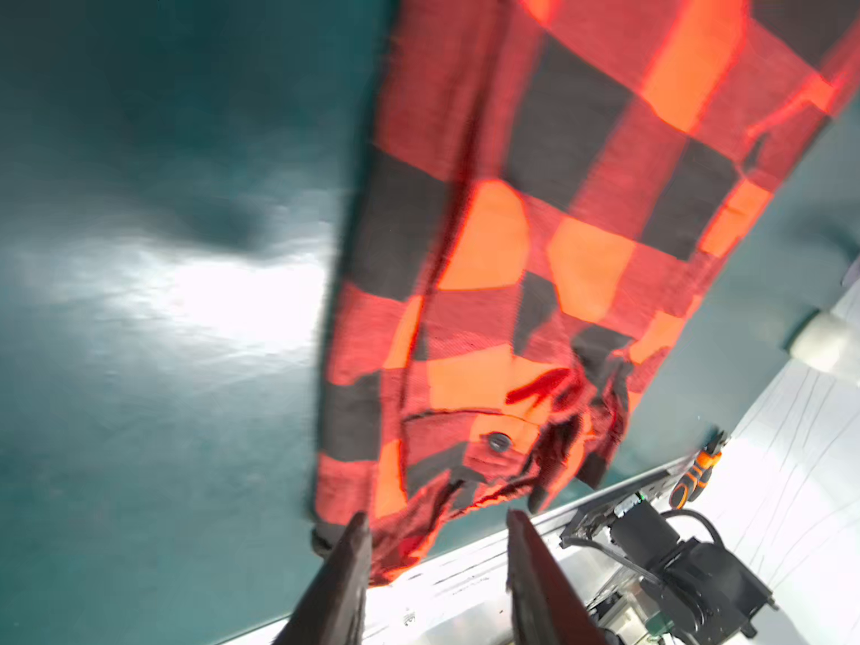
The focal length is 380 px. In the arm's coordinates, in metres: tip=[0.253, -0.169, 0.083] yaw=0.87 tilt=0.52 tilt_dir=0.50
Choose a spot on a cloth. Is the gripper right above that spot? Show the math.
Cloth: pixel (591, 138)
Going straight down, the gripper lands at: (352, 372)
Offset right in the image ≈ 0.084 m
Offset up in the image ≈ 0.071 m
Image right, in the arm's axes = (cos(yaw), sin(yaw)) = (cos(0.87), sin(0.87)) = (0.645, 0.764)
Image up, in the arm's axes = (-sin(yaw), cos(yaw)) = (-0.764, 0.645)
Move = offset right * image right + offset up * image up = 0.084 * (0.645, 0.764) + 0.071 * (-0.764, 0.645) = (0.000, 0.110) m
Goal = tip + move = (0.253, -0.169) + (0.000, 0.110) = (0.253, -0.059) m
Length of the move = sqrt(0.000^2 + 0.110^2) = 0.110 m
Lined up (within 0.02 m)? 0.110 >= 0.02, so no
